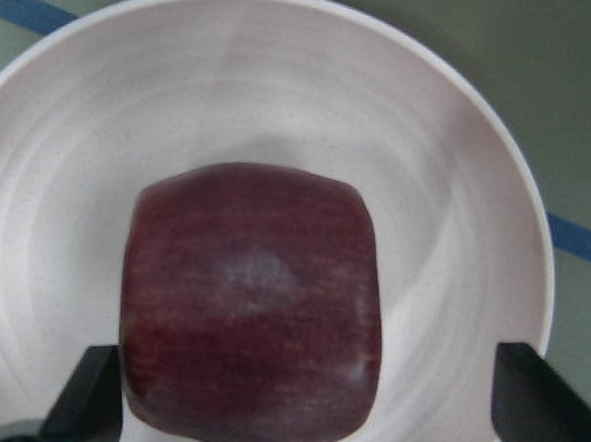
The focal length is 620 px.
Please tell me the depth of point <301, 209> as seen from the camera.
(1) 62 centimetres (2) 14 centimetres (3) 7 centimetres (4) 30 centimetres
Answer: 2
Please tell me the depth of point <113, 240> as seen from the camera.
(1) 14 centimetres (2) 20 centimetres (3) 9 centimetres (4) 30 centimetres
Answer: 2
Please tell me the depth of point <40, 23> as seen from the camera.
(1) 18 centimetres (2) 4 centimetres (3) 2 centimetres (4) 9 centimetres
Answer: 1
Please tell me the depth of point <563, 207> as seen from the camera.
(1) 30 centimetres (2) 21 centimetres (3) 43 centimetres (4) 61 centimetres
Answer: 2
Please tell me the depth of point <410, 342> as seen from the camera.
(1) 155 centimetres (2) 42 centimetres (3) 81 centimetres (4) 22 centimetres
Answer: 4
Please tell me the depth of point <274, 146> as seen from the camera.
(1) 2 centimetres (2) 10 centimetres (3) 19 centimetres (4) 5 centimetres
Answer: 3
distance camera point <141, 291>
(1) 23 centimetres (2) 40 centimetres (3) 14 centimetres
Answer: 3
